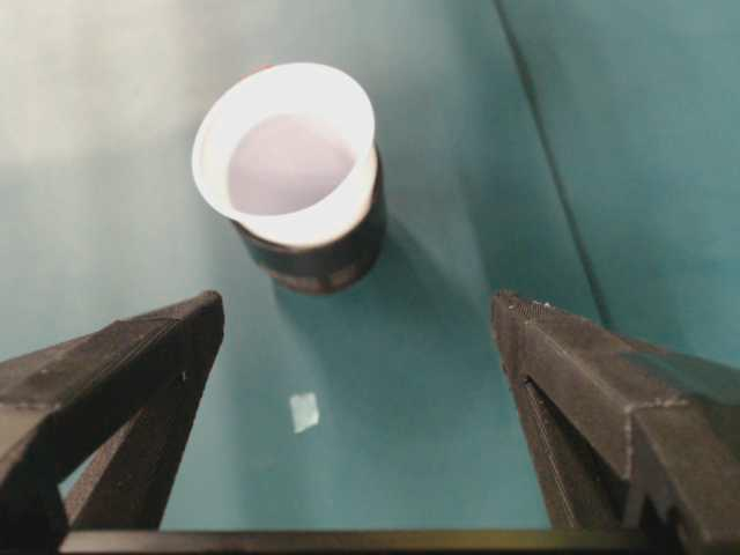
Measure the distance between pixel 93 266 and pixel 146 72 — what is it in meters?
0.12

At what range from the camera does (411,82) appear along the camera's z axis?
407mm

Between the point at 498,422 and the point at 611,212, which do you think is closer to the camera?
the point at 498,422

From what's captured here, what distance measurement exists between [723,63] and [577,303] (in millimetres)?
171

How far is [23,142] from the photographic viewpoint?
0.41 meters

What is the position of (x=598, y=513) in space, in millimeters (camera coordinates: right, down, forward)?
(28, 26, 93)

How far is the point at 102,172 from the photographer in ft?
1.30

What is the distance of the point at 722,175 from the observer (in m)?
0.38

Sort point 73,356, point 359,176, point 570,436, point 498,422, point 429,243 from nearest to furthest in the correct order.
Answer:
point 73,356, point 570,436, point 359,176, point 498,422, point 429,243

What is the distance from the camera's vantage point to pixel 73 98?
1.363 ft

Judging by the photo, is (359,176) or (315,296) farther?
(315,296)

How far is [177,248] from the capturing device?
0.38 m

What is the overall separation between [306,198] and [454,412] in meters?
0.12

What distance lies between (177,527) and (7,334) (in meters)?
0.14

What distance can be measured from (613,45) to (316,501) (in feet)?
0.98

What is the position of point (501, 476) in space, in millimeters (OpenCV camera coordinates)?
(53, 76, 332)

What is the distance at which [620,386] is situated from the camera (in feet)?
0.24

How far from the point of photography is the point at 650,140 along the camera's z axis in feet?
1.27

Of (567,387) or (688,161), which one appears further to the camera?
(688,161)

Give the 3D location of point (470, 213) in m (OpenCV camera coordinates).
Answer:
(0.044, -0.051, 0.378)

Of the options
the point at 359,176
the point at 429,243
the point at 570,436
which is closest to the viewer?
the point at 570,436

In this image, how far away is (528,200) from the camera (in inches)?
14.91

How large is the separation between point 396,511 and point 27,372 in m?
0.27
